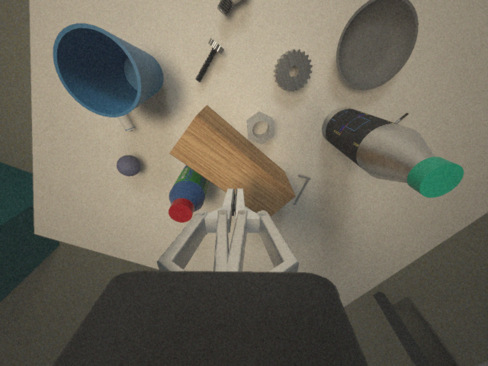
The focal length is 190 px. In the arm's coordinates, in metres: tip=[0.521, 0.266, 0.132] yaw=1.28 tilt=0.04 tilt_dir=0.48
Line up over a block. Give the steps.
Block: pixel (232, 162)
Spot straight below the gripper: (236, 163)
Offset right in the image ≈ -0.005 m
Offset up in the image ≈ 0.000 m
Image right, in the arm's axes = (cos(yaw), sin(yaw)) = (cos(1.28), sin(1.28)) = (0.287, 0.958)
Image up, in the arm's axes = (-sin(yaw), cos(yaw)) = (-0.958, 0.287)
Move = offset right × image right + offset up × image up = -0.005 × (0.287, 0.958) + 0.000 × (-0.958, 0.287) = (-0.001, -0.005) m
New position = tip + move = (0.521, 0.266) + (-0.001, -0.005) = (0.520, 0.261) m
Length of the move = √((-0.001)² + (-0.005)²) = 0.005 m
Lined up before the move (within 0.02 m)? 0.005 < 0.02, so yes
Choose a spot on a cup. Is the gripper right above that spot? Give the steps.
Cup: pixel (104, 70)
Spot straight below the gripper: (236, 163)
Offset right in the image ≈ -0.149 m
Offset up in the image ≈ 0.098 m
Image right, in the arm's axes = (cos(yaw), sin(yaw)) = (cos(1.28), sin(1.28)) = (0.287, 0.958)
Image up, in the arm's axes = (-sin(yaw), cos(yaw)) = (-0.958, 0.287)
Move = offset right × image right + offset up × image up = -0.149 × (0.287, 0.958) + 0.098 × (-0.958, 0.287) = (-0.137, -0.115) m
New position = tip + move = (0.521, 0.266) + (-0.137, -0.115) = (0.384, 0.151) m
Length of the move = √((-0.137)² + (-0.115)²) = 0.179 m
Lined up (within 0.02 m)? 0.179 ≥ 0.02, so no
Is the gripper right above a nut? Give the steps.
Nut: pixel (266, 133)
Spot straight below the gripper: (236, 163)
Offset right in the image ≈ 0.044 m
Offset up in the image ≈ 0.017 m
Image right, in the arm's axes = (cos(yaw), sin(yaw)) = (cos(1.28), sin(1.28)) = (0.287, 0.958)
Image up, in the arm's axes = (-sin(yaw), cos(yaw)) = (-0.958, 0.287)
Move = offset right × image right + offset up × image up = 0.044 × (0.287, 0.958) + 0.017 × (-0.958, 0.287) = (-0.004, 0.047) m
New position = tip + move = (0.521, 0.266) + (-0.004, 0.047) = (0.517, 0.313) m
Length of the move = √((-0.004)² + 0.047²) = 0.047 m
Lined up (within 0.02 m)? 0.047 ≥ 0.02, so no
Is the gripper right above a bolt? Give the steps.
Bolt: pixel (209, 59)
Spot straight below the gripper: (236, 163)
Offset right in the image ≈ -0.033 m
Offset up in the image ≈ 0.110 m
Image right, in the arm's axes = (cos(yaw), sin(yaw)) = (cos(1.28), sin(1.28)) = (0.287, 0.958)
Image up, in the arm's axes = (-sin(yaw), cos(yaw)) = (-0.958, 0.287)
Move = offset right × image right + offset up × image up = -0.033 × (0.287, 0.958) + 0.110 × (-0.958, 0.287) = (-0.115, 0.000) m
New position = tip + move = (0.521, 0.266) + (-0.115, 0.000) = (0.406, 0.266) m
Length of the move = √((-0.115)² + 0.000²) = 0.115 m
Lined up (within 0.02 m)? 0.115 ≥ 0.02, so no
